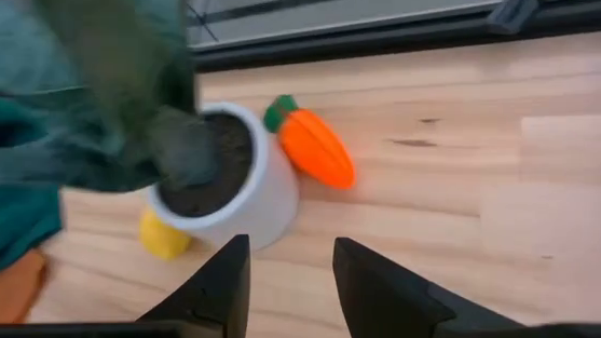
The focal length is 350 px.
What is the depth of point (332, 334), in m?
0.238
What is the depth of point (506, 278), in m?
0.209
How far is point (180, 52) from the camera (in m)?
0.148
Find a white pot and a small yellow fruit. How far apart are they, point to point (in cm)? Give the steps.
White pot: pixel (259, 212), depth ≈ 23.3 cm
Small yellow fruit: pixel (165, 241), depth ≈ 28.0 cm
Difference in the image plane ≈ 7.8 cm
Depth difference = 28.0 − 23.3 = 4.7 cm
Total distance = √(difference in the image plane² + depth difference²) = √(7.8² + 4.7²) = 9.1 cm
